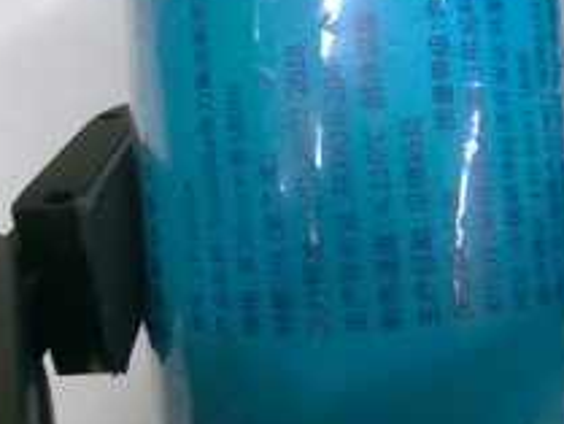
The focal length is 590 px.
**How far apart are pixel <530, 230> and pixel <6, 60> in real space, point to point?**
0.188 metres

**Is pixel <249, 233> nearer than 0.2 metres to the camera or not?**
yes

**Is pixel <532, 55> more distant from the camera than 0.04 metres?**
yes

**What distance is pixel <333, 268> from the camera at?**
0.069 metres

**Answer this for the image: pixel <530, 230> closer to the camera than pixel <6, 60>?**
yes

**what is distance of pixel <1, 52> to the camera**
0.202 metres

